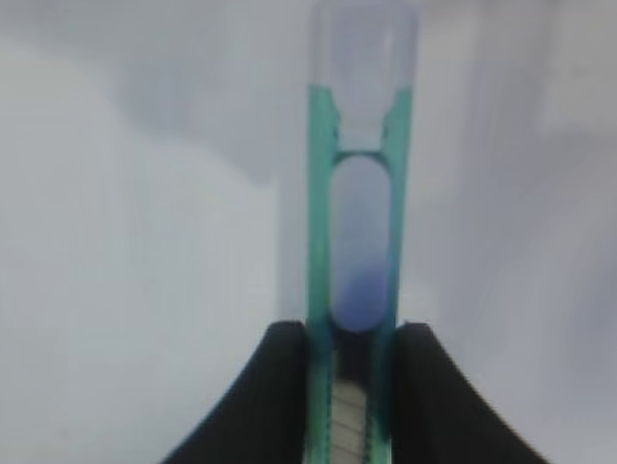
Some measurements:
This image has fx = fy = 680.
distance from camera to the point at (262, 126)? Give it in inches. 6.3 in
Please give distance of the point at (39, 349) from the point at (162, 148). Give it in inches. 2.4 in
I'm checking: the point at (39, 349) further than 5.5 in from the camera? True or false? true
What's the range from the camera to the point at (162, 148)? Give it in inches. 6.3 in
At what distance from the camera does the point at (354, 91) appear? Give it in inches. 6.2 in
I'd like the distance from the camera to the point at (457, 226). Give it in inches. 6.7 in
